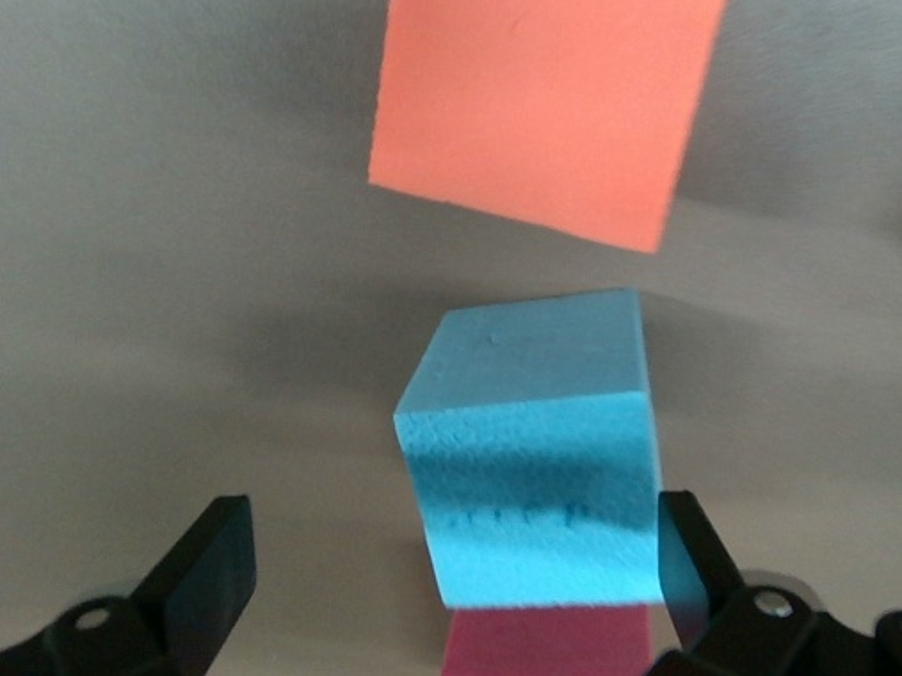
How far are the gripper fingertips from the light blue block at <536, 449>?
Roughly 1.1 in.
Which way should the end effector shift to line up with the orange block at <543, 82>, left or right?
right
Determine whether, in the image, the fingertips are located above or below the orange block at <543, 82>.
Below.
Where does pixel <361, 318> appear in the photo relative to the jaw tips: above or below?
Above.
